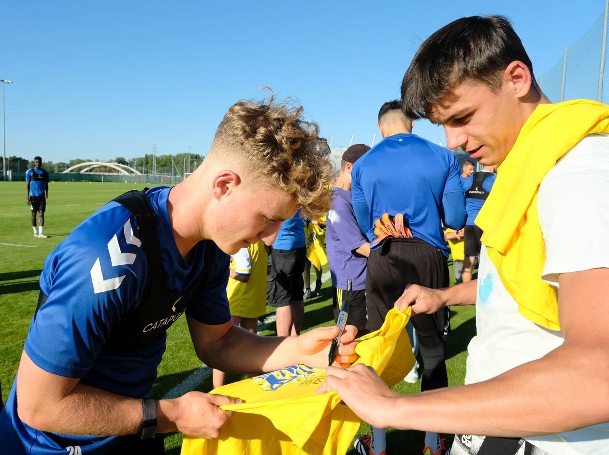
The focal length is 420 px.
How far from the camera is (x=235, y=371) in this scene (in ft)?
6.97

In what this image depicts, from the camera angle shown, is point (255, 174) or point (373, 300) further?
point (373, 300)

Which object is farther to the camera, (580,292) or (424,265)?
(424,265)

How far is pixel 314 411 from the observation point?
4.71ft

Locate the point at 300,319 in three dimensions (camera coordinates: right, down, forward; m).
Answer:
(-0.06, 1.28, 5.90)

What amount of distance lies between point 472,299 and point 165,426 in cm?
153

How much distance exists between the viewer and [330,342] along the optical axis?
2.06 metres

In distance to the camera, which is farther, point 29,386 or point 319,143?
point 319,143

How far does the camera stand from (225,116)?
182 cm

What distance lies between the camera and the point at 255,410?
1.54 meters

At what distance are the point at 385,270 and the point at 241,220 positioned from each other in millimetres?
2438

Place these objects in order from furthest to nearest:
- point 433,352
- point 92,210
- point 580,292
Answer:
1. point 92,210
2. point 433,352
3. point 580,292

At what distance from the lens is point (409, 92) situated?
5.57ft

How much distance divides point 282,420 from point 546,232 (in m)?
1.07

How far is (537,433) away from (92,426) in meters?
1.35

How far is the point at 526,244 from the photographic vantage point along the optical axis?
1.19m

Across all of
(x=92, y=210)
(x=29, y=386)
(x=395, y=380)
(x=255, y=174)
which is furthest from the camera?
(x=92, y=210)

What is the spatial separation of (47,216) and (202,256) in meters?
21.7

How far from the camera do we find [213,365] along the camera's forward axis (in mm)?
2191

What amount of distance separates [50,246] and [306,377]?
526 inches

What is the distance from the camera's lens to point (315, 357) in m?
2.09

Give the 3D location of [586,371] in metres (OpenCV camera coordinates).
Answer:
(0.58, 0.30, 0.86)

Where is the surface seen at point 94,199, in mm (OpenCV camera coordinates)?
(-15438, -2043, 30984)
